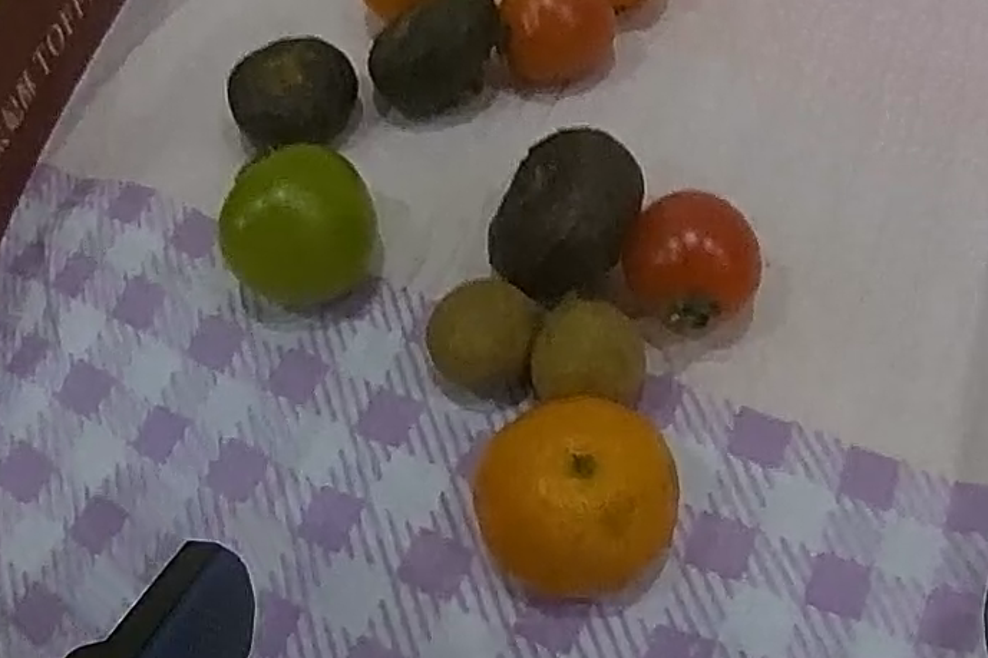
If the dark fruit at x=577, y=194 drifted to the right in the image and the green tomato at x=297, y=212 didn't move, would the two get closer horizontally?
No.
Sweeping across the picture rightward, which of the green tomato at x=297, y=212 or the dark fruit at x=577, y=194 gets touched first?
The green tomato.
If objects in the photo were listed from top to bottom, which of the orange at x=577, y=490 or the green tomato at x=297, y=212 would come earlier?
The green tomato.
